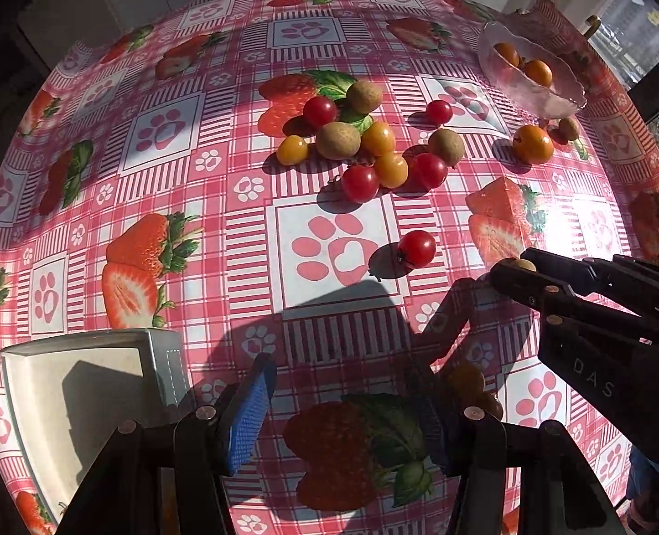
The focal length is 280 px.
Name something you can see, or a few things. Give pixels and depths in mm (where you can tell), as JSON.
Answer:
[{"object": "fruit", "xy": [518, 264], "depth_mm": 133}, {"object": "white square box", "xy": [64, 398]}]

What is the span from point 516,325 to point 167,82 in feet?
1.198

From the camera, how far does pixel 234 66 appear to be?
0.665ft

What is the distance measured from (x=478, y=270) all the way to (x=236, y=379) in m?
0.162

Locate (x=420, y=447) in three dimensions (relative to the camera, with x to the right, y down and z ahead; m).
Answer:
(0.054, 0.107, 0.137)

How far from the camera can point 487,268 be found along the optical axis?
0.163 meters

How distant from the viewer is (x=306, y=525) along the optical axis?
12.2 cm

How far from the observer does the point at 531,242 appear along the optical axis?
0.167 m

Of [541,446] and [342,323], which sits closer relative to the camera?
[541,446]

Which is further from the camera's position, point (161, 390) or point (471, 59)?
point (471, 59)

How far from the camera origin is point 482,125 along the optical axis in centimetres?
19.0

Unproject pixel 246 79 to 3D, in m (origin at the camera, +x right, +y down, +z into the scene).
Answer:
(-0.072, -0.164, 0.197)

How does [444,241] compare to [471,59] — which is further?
[471,59]

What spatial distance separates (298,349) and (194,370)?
0.065 m

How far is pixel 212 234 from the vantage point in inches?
6.49

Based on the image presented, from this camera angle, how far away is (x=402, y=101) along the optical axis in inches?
7.65

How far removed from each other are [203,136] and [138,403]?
19.3 cm

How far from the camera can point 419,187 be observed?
0.575ft
